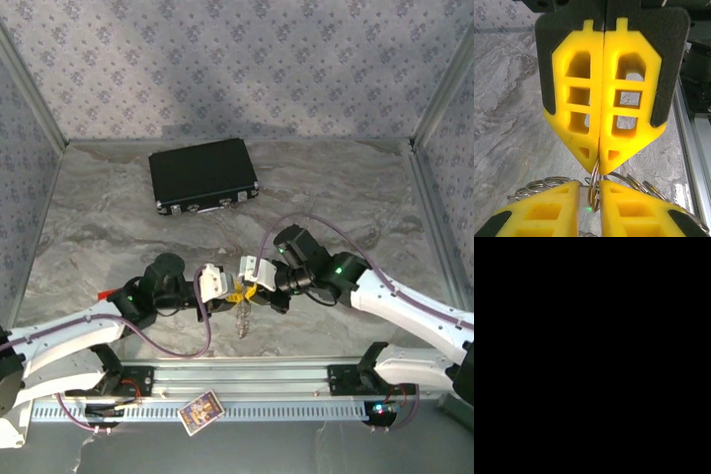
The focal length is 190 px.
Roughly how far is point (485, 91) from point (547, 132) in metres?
0.194

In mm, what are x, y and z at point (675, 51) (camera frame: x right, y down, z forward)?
(27, -22, 64)

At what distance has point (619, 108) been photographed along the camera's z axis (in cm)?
7.6

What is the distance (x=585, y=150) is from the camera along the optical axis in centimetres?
9.0

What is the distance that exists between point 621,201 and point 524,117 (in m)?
0.303

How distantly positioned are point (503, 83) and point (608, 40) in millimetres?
404

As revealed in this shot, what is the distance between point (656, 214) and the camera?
0.062 meters

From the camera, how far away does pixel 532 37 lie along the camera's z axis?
1.839ft

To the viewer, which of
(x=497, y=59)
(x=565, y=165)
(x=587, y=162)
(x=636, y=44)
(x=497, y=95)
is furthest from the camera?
(x=497, y=59)

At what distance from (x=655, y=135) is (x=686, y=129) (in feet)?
0.838

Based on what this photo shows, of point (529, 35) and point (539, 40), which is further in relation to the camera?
point (529, 35)

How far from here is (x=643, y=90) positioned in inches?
2.81

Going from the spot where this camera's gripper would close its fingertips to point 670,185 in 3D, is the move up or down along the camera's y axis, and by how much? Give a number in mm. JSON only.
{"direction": "down", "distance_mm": 49}

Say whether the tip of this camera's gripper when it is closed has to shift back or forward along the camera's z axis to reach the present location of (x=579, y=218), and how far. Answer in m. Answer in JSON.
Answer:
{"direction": "forward", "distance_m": 0.132}

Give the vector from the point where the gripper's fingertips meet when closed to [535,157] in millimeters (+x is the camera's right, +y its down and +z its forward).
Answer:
(-83, 23, 192)

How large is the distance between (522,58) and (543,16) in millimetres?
458

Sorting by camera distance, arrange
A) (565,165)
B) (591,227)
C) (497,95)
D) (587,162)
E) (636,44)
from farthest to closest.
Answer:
(497,95), (565,165), (591,227), (587,162), (636,44)

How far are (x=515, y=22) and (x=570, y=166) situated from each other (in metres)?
0.613

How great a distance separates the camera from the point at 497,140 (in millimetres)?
311

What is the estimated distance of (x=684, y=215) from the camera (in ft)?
0.202

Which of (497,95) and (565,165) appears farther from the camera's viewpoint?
(497,95)

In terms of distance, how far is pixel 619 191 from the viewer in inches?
3.13

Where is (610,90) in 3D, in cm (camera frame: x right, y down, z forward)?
(0.7, -1.1, 7.4)

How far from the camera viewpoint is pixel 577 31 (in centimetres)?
6.9

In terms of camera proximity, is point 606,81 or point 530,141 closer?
point 606,81

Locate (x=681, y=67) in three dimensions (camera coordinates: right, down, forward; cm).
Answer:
(16.7, -9.5, 36.9)

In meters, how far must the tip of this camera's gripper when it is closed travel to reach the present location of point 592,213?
0.156
